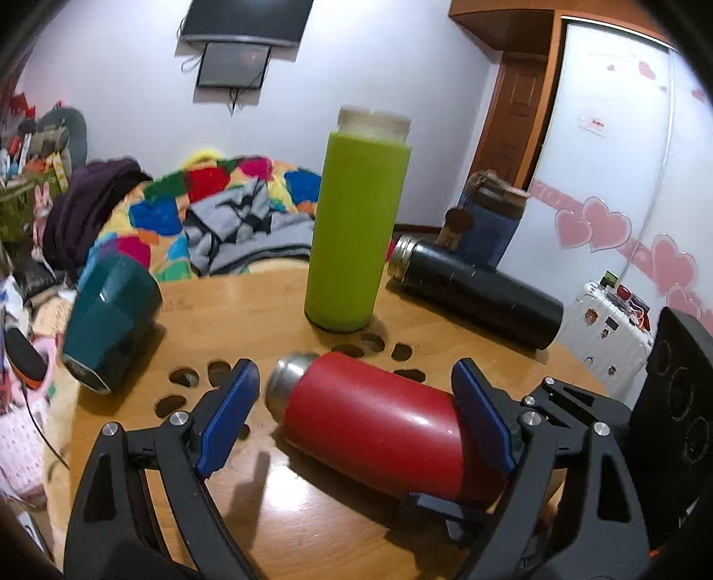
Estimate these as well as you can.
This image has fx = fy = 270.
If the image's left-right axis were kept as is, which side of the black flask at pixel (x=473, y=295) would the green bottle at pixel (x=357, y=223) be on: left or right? Left.
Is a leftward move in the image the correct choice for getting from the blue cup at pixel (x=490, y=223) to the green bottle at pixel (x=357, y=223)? Yes.
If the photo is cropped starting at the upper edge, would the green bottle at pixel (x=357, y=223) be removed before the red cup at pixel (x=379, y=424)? Yes.
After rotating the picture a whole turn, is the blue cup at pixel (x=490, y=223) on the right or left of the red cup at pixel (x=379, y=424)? Right.
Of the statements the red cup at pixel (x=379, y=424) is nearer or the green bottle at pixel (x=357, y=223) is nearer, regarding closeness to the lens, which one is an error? The green bottle is nearer.
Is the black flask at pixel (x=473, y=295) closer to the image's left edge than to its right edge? No.
